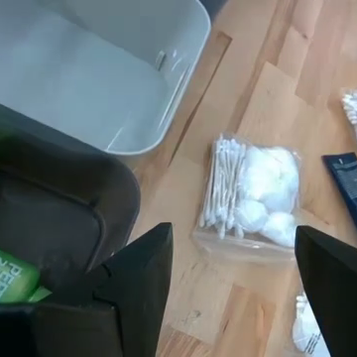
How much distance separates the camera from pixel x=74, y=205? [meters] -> 0.236
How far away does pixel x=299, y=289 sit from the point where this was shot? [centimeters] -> 26.9
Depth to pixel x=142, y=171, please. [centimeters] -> 26.2
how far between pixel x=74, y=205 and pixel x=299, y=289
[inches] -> 7.7
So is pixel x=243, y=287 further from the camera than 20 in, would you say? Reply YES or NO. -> NO
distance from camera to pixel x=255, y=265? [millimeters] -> 264
